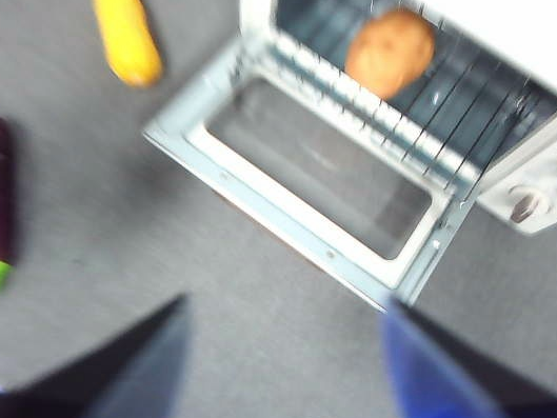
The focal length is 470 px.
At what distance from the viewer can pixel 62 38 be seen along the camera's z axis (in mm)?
525

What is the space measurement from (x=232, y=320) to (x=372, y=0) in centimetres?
37.4

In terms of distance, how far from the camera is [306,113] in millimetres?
527

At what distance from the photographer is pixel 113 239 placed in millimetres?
462

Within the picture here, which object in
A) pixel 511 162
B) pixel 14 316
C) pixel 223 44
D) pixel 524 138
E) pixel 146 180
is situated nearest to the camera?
pixel 524 138

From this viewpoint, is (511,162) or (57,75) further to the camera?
(57,75)

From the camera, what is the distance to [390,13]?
1.316 ft

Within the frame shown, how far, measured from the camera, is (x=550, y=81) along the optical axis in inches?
12.40

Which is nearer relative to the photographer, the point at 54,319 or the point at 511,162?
the point at 511,162

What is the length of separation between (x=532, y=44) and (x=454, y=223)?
200mm

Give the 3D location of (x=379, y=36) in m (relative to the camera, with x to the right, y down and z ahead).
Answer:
(0.084, -0.143, 0.392)

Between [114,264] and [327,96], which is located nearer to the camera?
[114,264]

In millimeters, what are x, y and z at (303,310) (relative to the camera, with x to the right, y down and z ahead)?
(25, 98, 458)

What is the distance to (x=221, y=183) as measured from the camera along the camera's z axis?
43.8cm

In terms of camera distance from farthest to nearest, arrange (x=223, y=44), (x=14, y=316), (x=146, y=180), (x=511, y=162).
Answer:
(x=223, y=44) > (x=146, y=180) > (x=14, y=316) > (x=511, y=162)

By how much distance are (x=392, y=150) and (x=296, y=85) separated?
12.1cm

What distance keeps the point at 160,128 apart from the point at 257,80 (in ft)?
0.45

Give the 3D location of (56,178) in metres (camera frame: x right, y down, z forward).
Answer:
(-0.217, -0.030, 0.475)

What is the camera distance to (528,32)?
292 mm

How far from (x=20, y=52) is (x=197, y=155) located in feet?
0.78

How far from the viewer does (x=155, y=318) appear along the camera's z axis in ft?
0.36

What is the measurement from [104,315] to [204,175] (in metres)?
0.16

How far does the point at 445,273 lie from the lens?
1.582 feet
